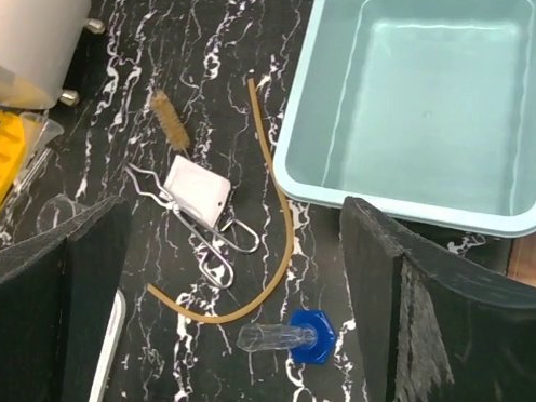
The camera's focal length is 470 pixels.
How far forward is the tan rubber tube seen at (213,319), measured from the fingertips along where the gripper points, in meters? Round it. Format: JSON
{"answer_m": 0.11}
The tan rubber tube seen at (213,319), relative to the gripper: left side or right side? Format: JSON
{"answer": "left"}
